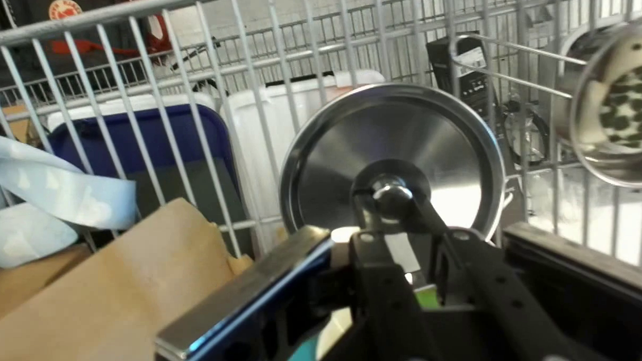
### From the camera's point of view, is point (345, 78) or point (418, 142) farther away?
point (345, 78)

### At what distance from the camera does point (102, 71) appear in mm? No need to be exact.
896

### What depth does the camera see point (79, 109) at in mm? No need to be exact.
676

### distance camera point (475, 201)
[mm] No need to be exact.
200

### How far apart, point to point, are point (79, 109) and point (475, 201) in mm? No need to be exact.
699

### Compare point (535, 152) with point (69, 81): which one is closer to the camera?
point (535, 152)

